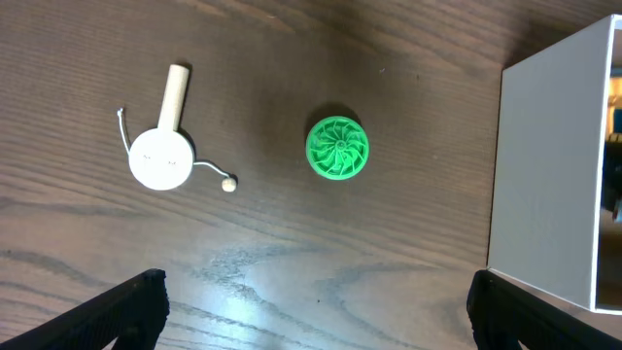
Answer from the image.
Is my end effector aligned on the green spiral disc inside 0.54 inches? Return JSON. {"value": false}
How far ahead of the fingertips is the little rattle drum, measured along the gripper's pointing direction? (Unit: inches) Return JSON. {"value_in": 6.6}
how far ahead along the gripper direction is the green spiral disc
(Unit: inches) Return JSON. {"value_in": 6.5}
Gripper needs to go left or right to reach the little rattle drum? Return JSON. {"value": "left"}
